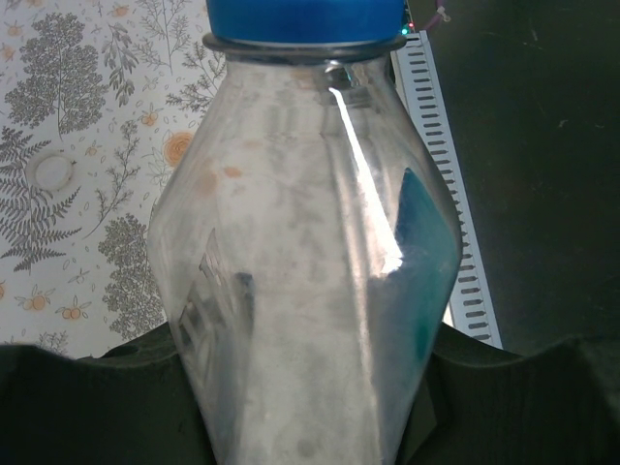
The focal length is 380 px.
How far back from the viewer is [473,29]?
1.429 feet

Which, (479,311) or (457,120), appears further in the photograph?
(457,120)

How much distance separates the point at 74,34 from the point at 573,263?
585 millimetres

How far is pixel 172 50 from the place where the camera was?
1.378 feet

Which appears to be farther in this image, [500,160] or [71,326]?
[500,160]

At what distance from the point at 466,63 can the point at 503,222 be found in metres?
0.187

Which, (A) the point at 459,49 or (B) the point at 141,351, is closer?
(B) the point at 141,351

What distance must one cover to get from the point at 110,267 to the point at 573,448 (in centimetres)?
38.8

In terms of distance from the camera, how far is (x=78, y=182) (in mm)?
380

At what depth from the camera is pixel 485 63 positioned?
0.424m

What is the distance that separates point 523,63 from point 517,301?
26.9cm

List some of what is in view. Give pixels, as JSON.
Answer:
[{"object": "clear bottle", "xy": [310, 272]}]

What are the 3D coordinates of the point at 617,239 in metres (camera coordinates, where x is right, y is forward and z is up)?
(0.312, 0.376, -0.006)

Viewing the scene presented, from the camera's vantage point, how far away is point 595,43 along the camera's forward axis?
0.434 meters

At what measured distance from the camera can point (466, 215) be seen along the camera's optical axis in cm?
37.9

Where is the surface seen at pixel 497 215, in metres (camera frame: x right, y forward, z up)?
(0.193, 0.380, 0.018)

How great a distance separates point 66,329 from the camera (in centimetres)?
34.5

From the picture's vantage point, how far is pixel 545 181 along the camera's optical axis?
1.281 ft
